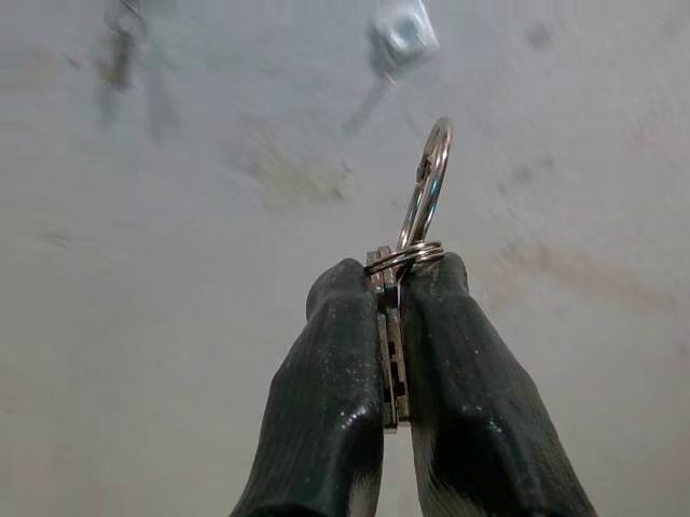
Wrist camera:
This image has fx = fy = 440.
**Question:** Range to point (623, 124) in millimetres?
**Answer:** 384

**Question:** What is the depth value of the bare metal hook at (402, 38) in millimetres?
**Answer:** 386

**Question:** What is the distance between the camera and point (635, 252) in millimetres?
**Answer:** 410

